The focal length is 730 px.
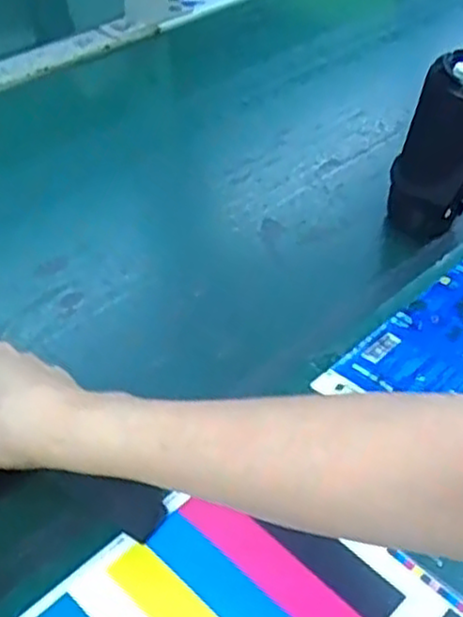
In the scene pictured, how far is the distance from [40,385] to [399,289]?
304 millimetres

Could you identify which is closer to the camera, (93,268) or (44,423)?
(44,423)

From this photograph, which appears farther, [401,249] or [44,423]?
[401,249]

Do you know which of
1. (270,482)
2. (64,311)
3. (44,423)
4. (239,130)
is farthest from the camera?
(239,130)

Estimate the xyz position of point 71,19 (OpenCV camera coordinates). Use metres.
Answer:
(-0.246, -0.444, 1.140)

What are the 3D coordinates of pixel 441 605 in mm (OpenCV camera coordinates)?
(114, 160, 386)

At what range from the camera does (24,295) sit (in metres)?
0.560

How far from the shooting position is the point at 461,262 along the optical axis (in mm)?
591

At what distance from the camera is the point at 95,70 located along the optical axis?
805 millimetres

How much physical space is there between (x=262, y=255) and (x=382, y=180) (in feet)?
0.487

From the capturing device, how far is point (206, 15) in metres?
0.888

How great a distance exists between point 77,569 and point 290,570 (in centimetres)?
11.8

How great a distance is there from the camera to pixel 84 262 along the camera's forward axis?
0.586 m

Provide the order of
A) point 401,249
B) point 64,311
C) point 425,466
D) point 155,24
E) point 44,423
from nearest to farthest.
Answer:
point 425,466
point 44,423
point 64,311
point 401,249
point 155,24

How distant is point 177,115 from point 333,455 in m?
0.539

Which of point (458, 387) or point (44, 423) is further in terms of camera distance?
point (458, 387)

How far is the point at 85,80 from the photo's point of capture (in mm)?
789

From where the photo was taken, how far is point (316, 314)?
557mm

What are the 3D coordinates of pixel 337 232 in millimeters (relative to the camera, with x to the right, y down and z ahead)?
(92, -65, 630)

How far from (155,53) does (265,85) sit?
0.436 ft

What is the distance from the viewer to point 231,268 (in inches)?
23.85

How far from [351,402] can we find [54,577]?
0.649 ft

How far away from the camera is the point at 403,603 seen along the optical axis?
38.7 cm
